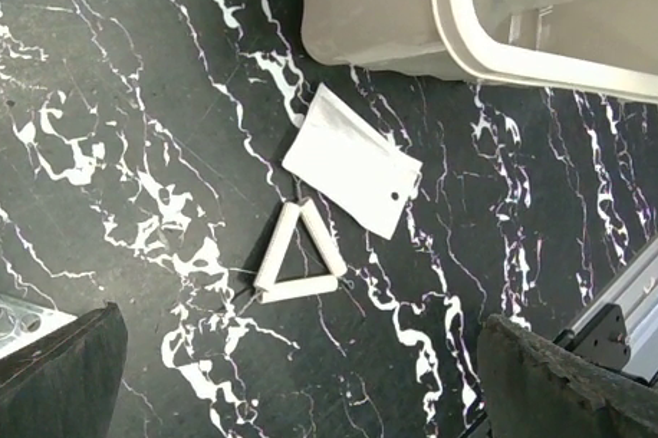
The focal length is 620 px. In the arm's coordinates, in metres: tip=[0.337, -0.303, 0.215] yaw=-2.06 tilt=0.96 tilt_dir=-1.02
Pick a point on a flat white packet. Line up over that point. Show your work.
Flat white packet: pixel (355, 165)
Going straight down, the gripper lands at: (71, 251)
Error right in the picture ≈ 0.174 m
Error up in the picture ≈ 0.046 m
Picture right, in the arm's axes = (cos(yaw), sin(yaw)) = (cos(-2.06), sin(-2.06)) = (-0.470, -0.883)
Picture up, in the arm's axes = (-sin(yaw), cos(yaw)) = (0.883, -0.470)
Move = error right × picture right + error up × picture up = 0.174 × (-0.470, -0.883) + 0.046 × (0.883, -0.470) = (-0.041, -0.175) m
Target = tip + move = (0.337, -0.303) + (-0.041, -0.175) = (0.296, -0.478) m
Distance to move = √((-0.041)² + (-0.175)²) = 0.180 m
Lined up before the move (within 0.02 m)? 0.180 ≥ 0.02, so no
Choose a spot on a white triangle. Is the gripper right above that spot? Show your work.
White triangle: pixel (298, 257)
Going straight down, the gripper lands at: (71, 251)
Error right in the picture ≈ 0.134 m
Error up in the picture ≈ -0.011 m
Picture right, in the arm's axes = (cos(yaw), sin(yaw)) = (cos(-2.06), sin(-2.06)) = (-0.470, -0.883)
Picture up, in the arm's axes = (-sin(yaw), cos(yaw)) = (0.883, -0.470)
Move = error right × picture right + error up × picture up = 0.134 × (-0.470, -0.883) + (-0.011) × (0.883, -0.470) = (-0.073, -0.113) m
Target = tip + move = (0.337, -0.303) + (-0.073, -0.113) = (0.264, -0.416) m
Distance to move = √((-0.073)² + (-0.113)²) = 0.135 m
Lined up (within 0.02 m)? 0.135 ≥ 0.02, so no
